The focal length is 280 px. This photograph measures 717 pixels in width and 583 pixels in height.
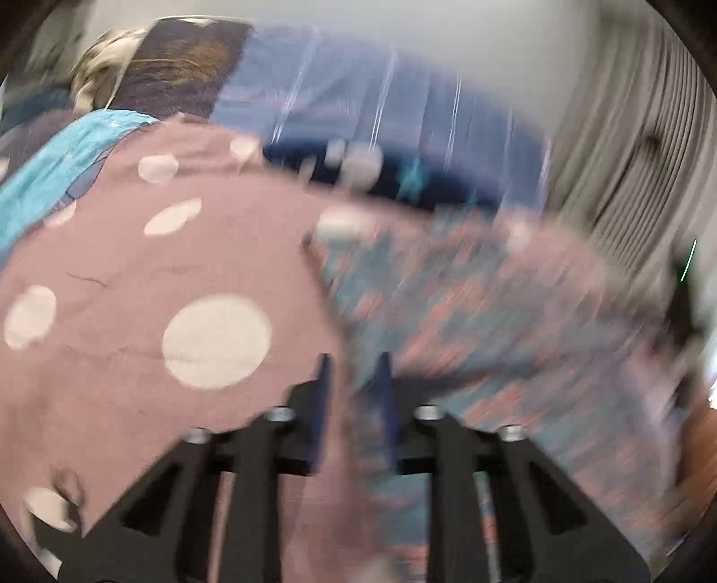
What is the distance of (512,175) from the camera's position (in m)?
1.01

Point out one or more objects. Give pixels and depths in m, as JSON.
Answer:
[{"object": "floral garment", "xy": [470, 305], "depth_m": 0.257}, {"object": "dotted pink cover", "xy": [134, 269], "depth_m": 0.175}]

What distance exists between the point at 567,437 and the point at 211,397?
271 millimetres

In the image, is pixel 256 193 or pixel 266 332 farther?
pixel 256 193

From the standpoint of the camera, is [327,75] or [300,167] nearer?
[300,167]

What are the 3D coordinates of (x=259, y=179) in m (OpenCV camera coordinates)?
(-0.136, -0.160, 0.353)

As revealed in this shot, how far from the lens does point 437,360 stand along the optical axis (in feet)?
0.59

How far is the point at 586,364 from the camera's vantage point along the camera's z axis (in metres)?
0.26

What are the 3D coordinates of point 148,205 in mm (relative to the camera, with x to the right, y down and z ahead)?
(-253, -105, 255)

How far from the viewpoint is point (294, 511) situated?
3.75 inches

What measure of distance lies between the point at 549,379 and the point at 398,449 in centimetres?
22.0

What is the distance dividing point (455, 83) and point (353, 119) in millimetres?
521

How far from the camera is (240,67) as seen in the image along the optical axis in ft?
2.14

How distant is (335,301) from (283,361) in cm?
6.5

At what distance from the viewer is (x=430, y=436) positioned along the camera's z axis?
71mm

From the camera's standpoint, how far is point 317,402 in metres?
0.09

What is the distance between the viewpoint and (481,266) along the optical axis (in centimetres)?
33.5

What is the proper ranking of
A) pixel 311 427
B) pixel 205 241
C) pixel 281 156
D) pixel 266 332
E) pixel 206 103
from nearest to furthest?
pixel 311 427 < pixel 266 332 < pixel 205 241 < pixel 281 156 < pixel 206 103
